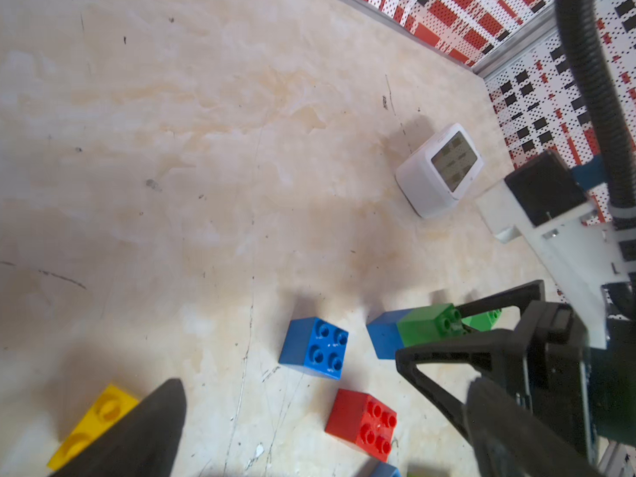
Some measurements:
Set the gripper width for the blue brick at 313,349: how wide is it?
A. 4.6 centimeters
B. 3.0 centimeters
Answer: A
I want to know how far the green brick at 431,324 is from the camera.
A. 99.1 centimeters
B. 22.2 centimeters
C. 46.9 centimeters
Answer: B
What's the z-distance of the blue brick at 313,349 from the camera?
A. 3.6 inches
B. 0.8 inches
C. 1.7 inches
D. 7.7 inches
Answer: D
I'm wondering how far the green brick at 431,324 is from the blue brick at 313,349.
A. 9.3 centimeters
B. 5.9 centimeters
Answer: A
